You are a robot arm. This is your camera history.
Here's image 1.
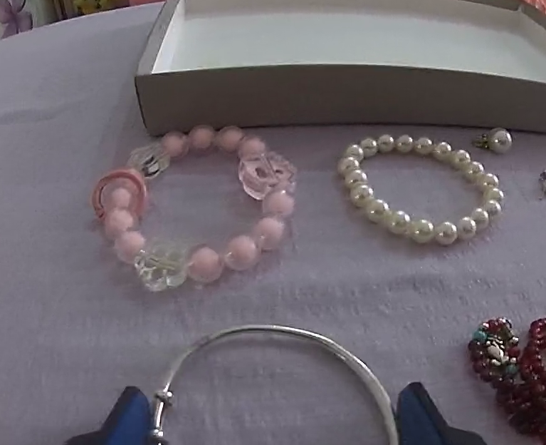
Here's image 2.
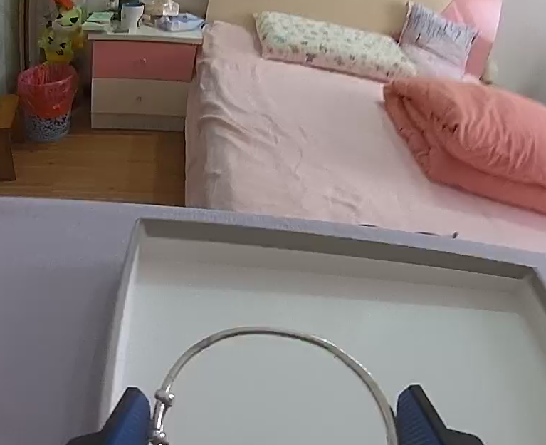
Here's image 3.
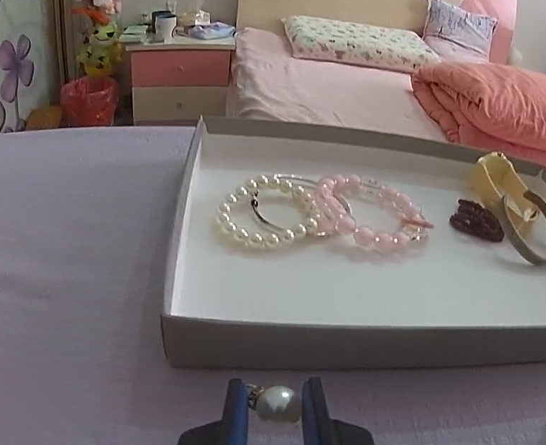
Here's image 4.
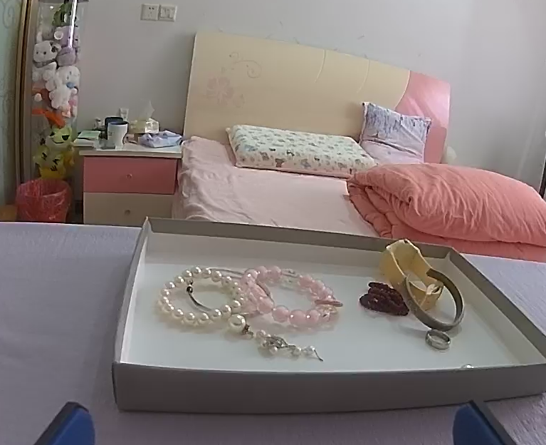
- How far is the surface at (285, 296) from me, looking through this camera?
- 36.3 cm
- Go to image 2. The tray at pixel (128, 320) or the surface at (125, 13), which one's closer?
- the tray at pixel (128, 320)
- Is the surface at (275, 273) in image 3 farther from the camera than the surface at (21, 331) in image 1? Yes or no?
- yes
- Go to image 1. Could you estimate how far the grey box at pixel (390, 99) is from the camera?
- 20.3 cm
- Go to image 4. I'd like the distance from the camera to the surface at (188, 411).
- 22.3 cm
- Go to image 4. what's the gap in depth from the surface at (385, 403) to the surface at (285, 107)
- 197.9 cm
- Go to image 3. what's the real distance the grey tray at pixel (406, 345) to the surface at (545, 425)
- 9.5 cm
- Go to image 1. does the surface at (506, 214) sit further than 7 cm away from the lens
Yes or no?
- yes
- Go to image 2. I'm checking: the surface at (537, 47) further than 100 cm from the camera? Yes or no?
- yes
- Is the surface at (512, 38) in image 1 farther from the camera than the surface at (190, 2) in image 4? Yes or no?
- no
